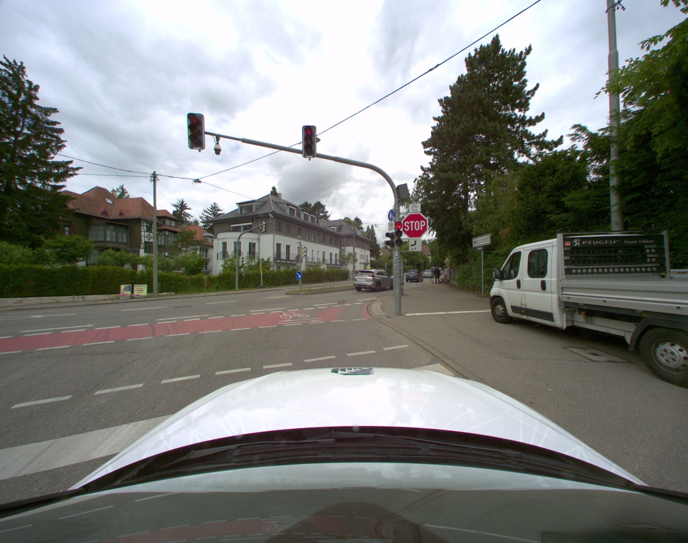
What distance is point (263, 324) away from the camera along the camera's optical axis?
25.0 ft

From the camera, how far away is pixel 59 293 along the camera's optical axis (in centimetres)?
1871

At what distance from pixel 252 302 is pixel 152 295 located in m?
13.4

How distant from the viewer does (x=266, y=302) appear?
13.0 m

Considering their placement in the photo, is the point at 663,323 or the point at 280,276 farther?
the point at 280,276

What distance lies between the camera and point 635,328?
370 centimetres

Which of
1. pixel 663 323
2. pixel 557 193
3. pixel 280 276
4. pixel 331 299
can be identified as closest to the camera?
pixel 663 323

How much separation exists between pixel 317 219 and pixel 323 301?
37.8 meters

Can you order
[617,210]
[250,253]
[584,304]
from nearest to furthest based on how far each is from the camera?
[584,304], [617,210], [250,253]

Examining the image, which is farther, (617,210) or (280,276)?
(280,276)

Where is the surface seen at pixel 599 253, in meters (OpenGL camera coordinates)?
(5.97, 0.40, -6.14)

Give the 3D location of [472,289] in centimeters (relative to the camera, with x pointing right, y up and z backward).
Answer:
(762, -118, -1588)

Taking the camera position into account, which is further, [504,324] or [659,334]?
[504,324]

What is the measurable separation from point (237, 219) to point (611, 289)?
134ft

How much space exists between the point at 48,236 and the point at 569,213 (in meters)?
44.9

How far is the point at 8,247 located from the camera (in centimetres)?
2220

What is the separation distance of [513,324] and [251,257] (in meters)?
31.9

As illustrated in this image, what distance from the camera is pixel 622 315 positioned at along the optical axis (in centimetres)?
424

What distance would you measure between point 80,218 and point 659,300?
2238 inches

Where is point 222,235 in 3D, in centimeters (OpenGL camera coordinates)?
(-1730, 462, -3535)

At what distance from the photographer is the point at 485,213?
14939mm

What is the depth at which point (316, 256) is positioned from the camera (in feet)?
151

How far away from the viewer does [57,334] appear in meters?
6.72
